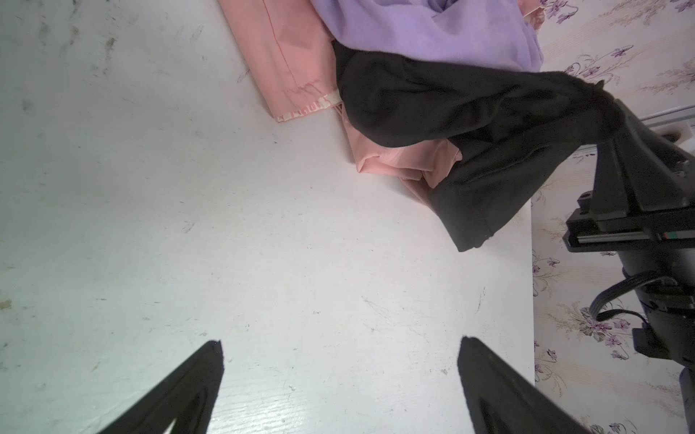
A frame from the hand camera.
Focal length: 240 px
Estimate the camera's range to point [198, 95].
[1] 14 in
[2] 60 in
[3] 7 in
[4] 29 in
=> [3]
Estimate the camera's range to point [440, 132].
[1] 4 in
[2] 35 in
[3] 17 in
[4] 8 in
=> [4]
Estimate the camera's range to point [557, 240].
[1] 89 in
[2] 59 in
[3] 39 in
[4] 26 in
=> [4]
